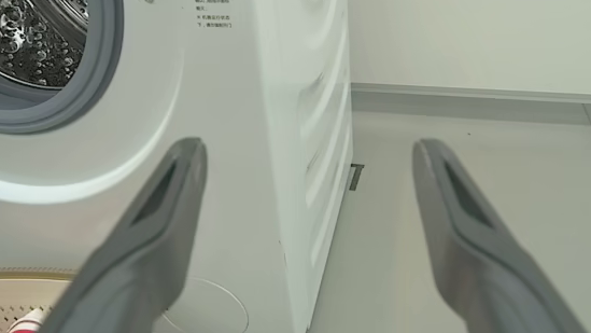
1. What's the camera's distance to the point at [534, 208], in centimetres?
88.5 centimetres
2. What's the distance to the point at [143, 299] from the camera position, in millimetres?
79 millimetres
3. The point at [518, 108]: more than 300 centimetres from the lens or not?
no
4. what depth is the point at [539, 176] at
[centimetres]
95.9 centimetres
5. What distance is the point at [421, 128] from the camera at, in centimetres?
112.3 centimetres
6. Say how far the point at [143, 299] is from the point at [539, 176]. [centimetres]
99.3 centimetres
